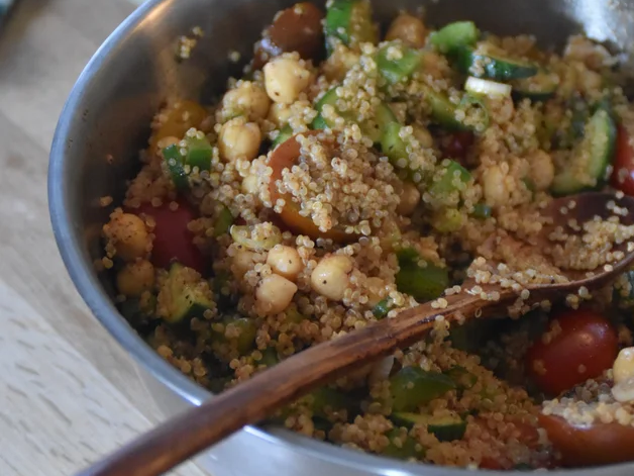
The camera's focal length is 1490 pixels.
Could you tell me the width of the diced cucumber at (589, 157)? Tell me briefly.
To grasp the diced cucumber at (589, 157), the gripper must open about 0.016 m.
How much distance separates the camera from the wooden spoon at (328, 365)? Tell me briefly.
In camera coordinates, the wooden spoon at (328, 365) has a depth of 0.449 m.
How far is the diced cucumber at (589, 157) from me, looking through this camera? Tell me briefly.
Looking through the camera, the diced cucumber at (589, 157) is about 0.565 m away.
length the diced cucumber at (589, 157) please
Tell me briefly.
The length of the diced cucumber at (589, 157) is about 0.036 m.
